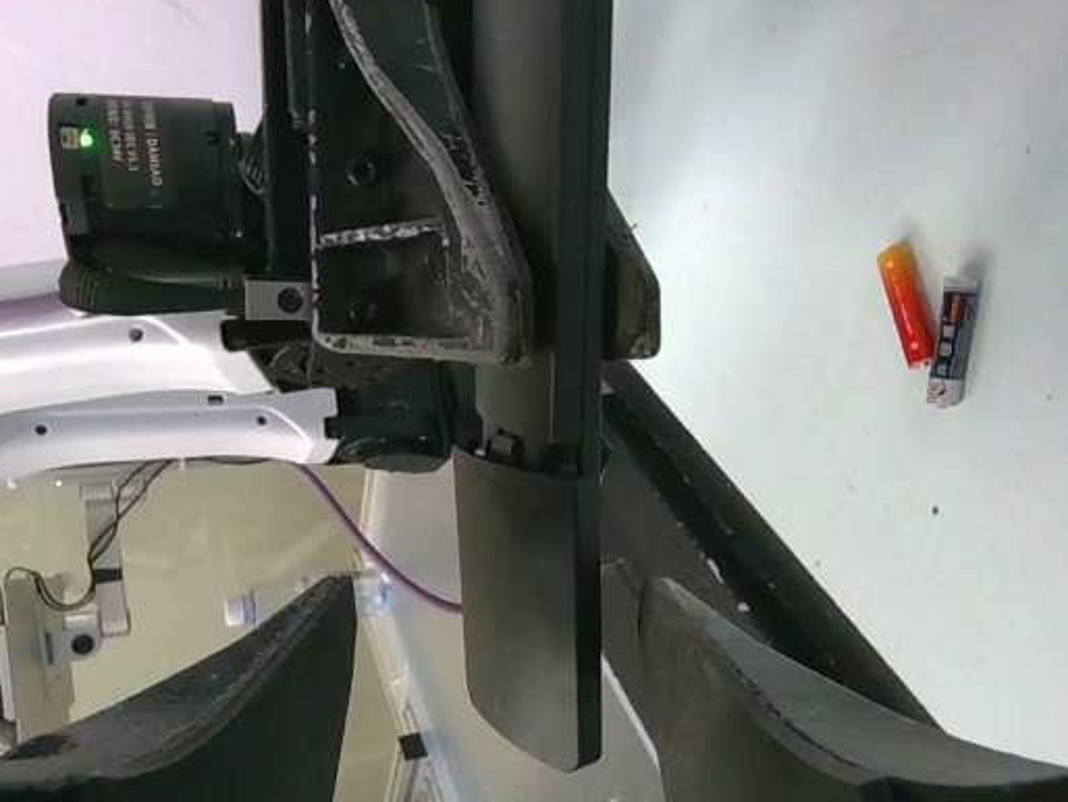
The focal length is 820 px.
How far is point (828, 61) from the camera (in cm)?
30.6
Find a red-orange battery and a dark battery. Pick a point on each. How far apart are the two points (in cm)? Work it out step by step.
Red-orange battery: pixel (898, 269), depth ≈ 27.8 cm
Dark battery: pixel (948, 362), depth ≈ 26.3 cm
Difference across the image ≈ 3.6 cm
Depth difference = 27.8 - 26.3 = 1.5 cm
Straight-line distance = sqrt(difference across the image^2 + depth difference^2) = sqrt(3.6^2 + 1.5^2) = 3.9 cm
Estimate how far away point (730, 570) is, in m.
0.39
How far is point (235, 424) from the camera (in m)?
0.45
